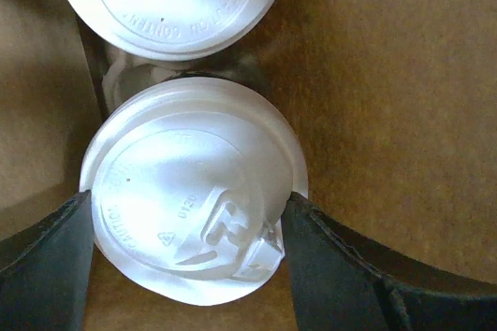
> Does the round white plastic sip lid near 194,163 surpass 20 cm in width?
No
